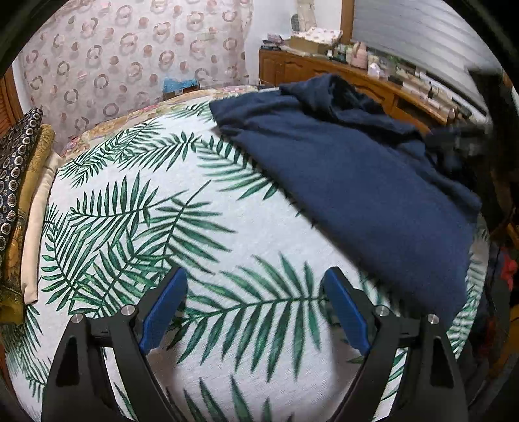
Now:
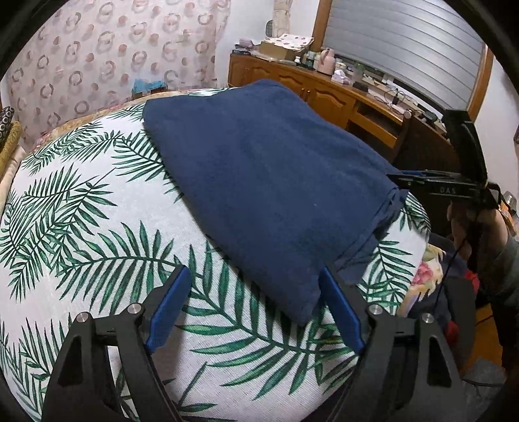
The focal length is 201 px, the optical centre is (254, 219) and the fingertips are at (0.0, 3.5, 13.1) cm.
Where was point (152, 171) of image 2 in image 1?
[267, 186]
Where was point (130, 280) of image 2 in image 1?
[288, 326]
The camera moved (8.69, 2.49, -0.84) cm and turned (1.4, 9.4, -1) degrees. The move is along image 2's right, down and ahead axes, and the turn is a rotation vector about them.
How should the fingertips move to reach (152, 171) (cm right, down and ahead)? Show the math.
In image 1: (267, 186)
Lens distortion: too large to triangulate
Depth: about 18.4 cm
Right of the camera: about -10.4 cm
Down from the camera: about -4.9 cm
From the fingertips = (right, down, depth) - fingertips = (-10.4, -4.9, 18.4) - (0.0, 3.5, 13.1) = (-10.4, -8.4, 5.3) cm
Between the fingers? no
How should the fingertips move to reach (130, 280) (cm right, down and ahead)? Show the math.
In image 1: (288, 326)
Lens distortion: too large to triangulate
Depth: about 11.5 cm
Right of the camera: about -8.5 cm
Down from the camera: about 4.2 cm
From the fingertips = (right, down, depth) - fingertips = (-8.5, 4.2, 11.5) - (0.0, 3.5, 13.1) = (-8.5, 0.7, -1.6) cm
Between the fingers? no
